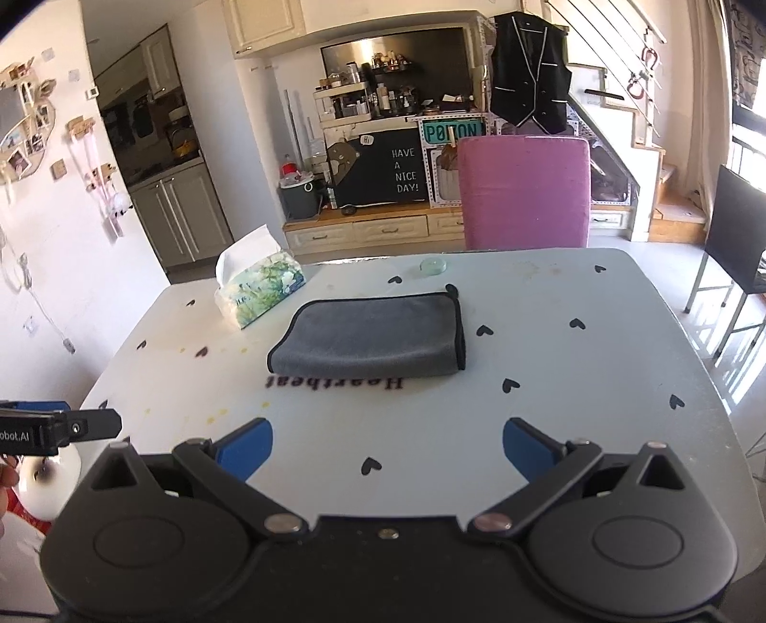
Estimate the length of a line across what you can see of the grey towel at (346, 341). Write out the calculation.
True span ≈ 29.7 cm
Edges: (271, 351), (462, 327)
Apparent span = √((462 − 271)² + (351 − 327)²) = 193 px
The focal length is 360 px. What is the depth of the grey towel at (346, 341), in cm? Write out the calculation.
Distance from the camera = focal length × true span / apparent span = 360 × 29.7 / 193 = 55.4 cm
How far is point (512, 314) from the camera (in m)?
0.564
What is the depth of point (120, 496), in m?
0.052
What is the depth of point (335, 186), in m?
2.164
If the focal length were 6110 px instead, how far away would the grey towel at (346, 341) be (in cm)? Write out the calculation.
Distance from the camera = focal length × true span / apparent span = 6110 × 29.7 / 193 = 940.2 cm
